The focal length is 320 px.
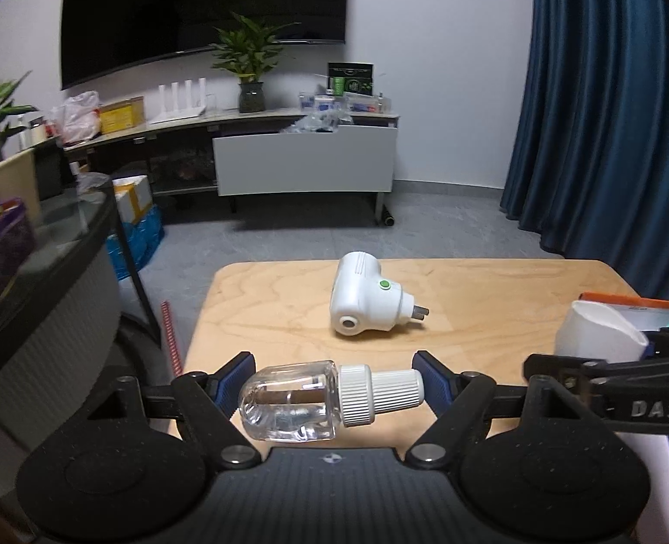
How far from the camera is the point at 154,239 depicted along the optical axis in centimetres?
107.7

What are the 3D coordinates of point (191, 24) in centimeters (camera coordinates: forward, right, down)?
(95.3, -58.9, -103.2)

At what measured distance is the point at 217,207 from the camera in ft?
4.536

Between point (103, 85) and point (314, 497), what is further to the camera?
point (103, 85)

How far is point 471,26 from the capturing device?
3.585 ft

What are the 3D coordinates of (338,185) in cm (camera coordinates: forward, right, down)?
(106.8, 1.4, -29.0)

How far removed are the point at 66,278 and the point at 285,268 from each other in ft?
0.797

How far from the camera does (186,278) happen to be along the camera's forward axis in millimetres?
958

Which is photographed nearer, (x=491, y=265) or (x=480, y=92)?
(x=491, y=265)

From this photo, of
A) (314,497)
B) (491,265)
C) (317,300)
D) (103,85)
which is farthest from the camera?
(103,85)

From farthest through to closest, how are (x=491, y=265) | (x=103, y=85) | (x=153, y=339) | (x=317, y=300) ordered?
(x=103, y=85), (x=153, y=339), (x=491, y=265), (x=317, y=300)

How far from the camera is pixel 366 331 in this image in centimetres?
26.9

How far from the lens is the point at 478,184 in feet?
5.269

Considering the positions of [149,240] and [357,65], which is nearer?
[149,240]

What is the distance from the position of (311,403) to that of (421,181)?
1.618 m

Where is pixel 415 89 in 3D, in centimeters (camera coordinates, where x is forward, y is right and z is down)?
(130.1, 37.4, -84.6)

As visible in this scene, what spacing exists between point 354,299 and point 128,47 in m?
1.537

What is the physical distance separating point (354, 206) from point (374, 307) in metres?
1.219

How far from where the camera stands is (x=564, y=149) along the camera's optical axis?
1.065m

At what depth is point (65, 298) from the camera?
30.4cm

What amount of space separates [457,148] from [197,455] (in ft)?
5.591

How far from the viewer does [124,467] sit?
4.7cm

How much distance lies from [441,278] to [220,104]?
4.270ft
